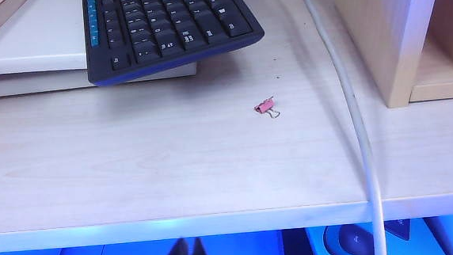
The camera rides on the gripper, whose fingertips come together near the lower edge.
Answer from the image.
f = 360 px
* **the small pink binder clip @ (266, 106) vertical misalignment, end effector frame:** down 0.090 metres
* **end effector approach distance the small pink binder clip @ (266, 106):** 0.214 metres
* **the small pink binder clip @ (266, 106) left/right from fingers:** right 0.041 metres
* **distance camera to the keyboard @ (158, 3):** 0.339 metres
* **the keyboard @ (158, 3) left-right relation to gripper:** left
